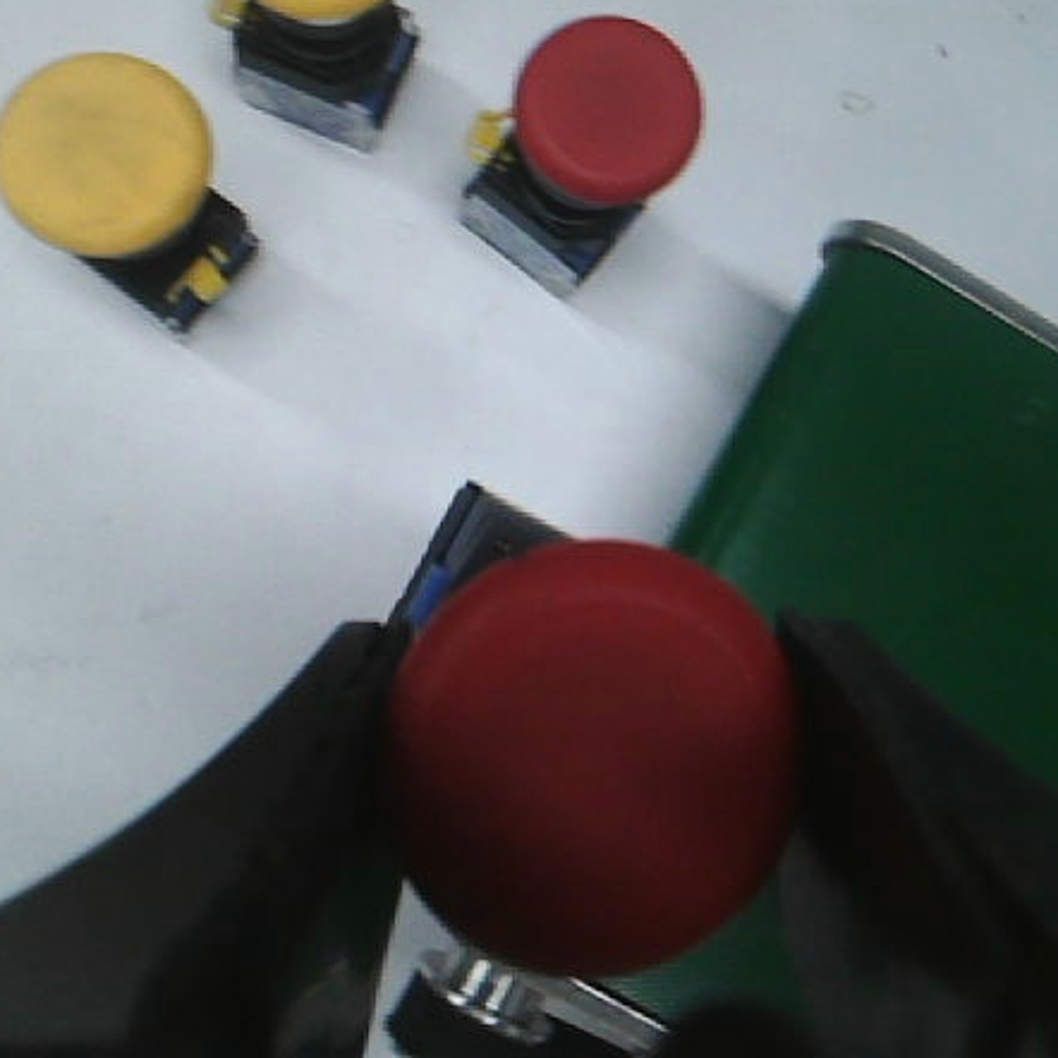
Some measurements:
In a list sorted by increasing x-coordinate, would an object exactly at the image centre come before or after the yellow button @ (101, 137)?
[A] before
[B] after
[B]
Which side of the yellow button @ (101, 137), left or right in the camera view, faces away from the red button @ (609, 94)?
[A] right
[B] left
[B]
